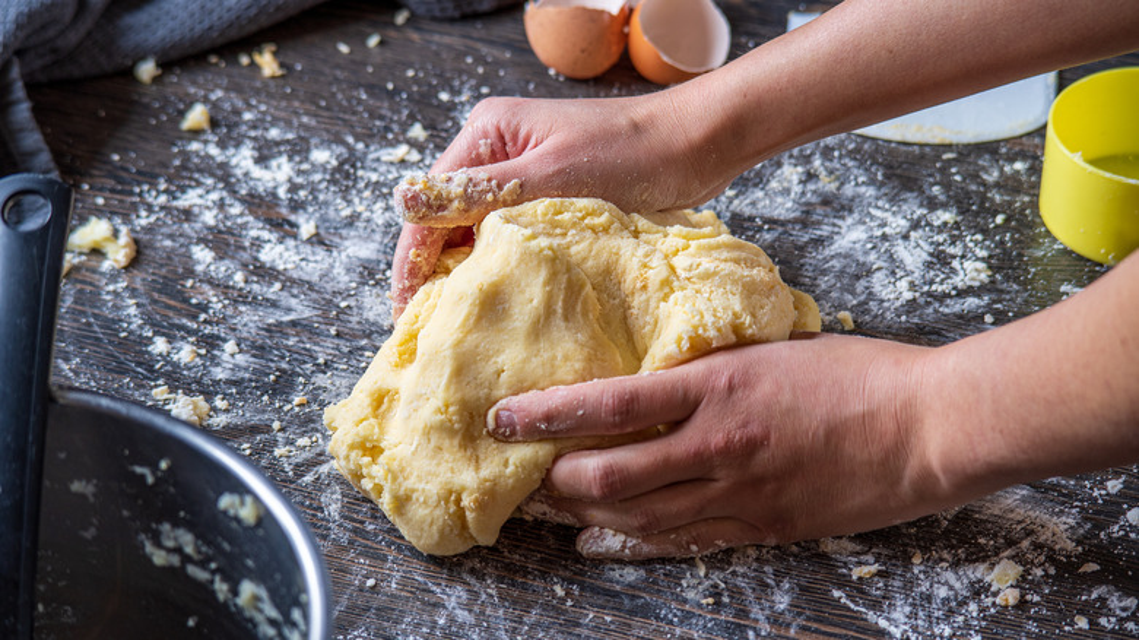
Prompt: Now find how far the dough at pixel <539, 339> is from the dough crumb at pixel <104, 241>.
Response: Approximately 24.4 centimeters.

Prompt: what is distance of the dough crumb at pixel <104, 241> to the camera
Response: Its depth is about 63.6 centimeters.

